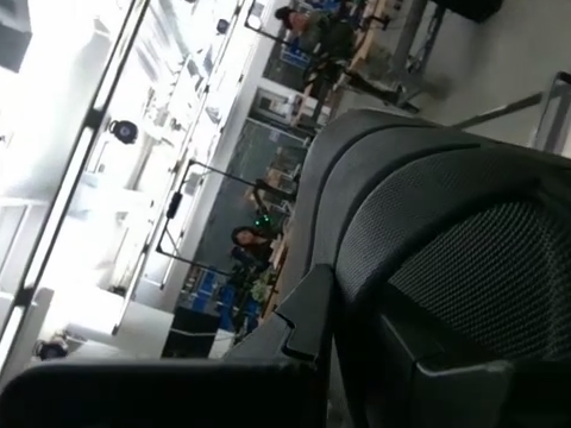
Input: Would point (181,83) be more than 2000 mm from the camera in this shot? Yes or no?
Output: yes
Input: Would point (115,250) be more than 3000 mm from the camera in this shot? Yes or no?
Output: yes
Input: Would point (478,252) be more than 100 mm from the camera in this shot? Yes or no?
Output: no
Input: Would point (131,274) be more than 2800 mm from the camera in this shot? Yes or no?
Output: yes
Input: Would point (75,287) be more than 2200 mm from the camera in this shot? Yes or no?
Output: yes
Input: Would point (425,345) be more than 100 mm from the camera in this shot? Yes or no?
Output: no
